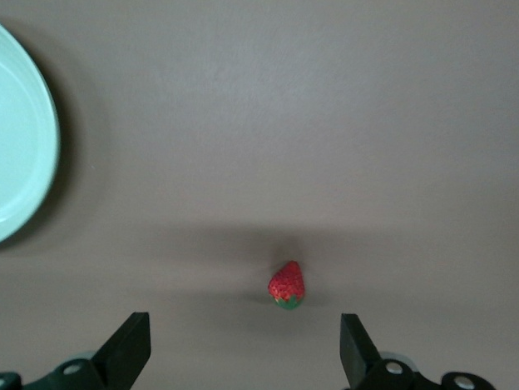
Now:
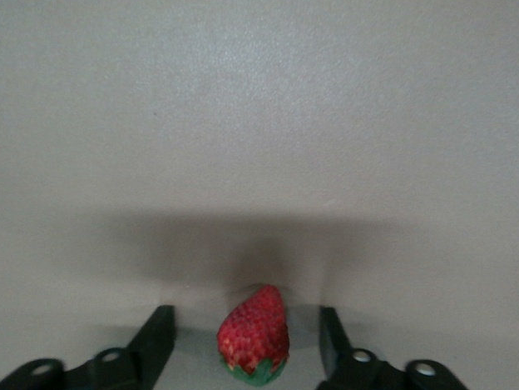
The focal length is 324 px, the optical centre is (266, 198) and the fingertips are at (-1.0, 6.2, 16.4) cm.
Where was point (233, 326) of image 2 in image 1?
[276, 280]
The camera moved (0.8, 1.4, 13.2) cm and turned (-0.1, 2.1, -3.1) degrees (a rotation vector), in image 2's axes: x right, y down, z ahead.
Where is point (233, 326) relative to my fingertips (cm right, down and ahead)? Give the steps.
Same point in image 1: (276, 280)
Lens distortion: small
Corrected for the turn = (276, 280) rotated by (0.1, -2.1, 3.1) degrees = (260, 279)
Parallax in y = 279 - 326 = -47 px
Pixels from centre = 279 - 198 = 81 px
Depth = (focal length · move down - pixels from centre · move ahead) / parallax = (324 · 1.4 - 81 · 13.2) / (-47) = (453.6 - 1069.2) / (-47) = -615.6 / (-47) = 13.1 cm
Right of the camera = (x - centre x) · depth / focal length = (233 - 266) · 13.1 / 324 = -1.3 cm
Down from the camera = (y - centre y) · depth / focal length = (326 - 198) · 13.1 / 324 = 5.2 cm
From the fingertips = (right, down, depth) - fingertips = (-1.3, 5.2, 13.1) - (-1.0, 6.2, 16.4) = (-0.3, -1.0, -3.3) cm
Between the fingers? maybe
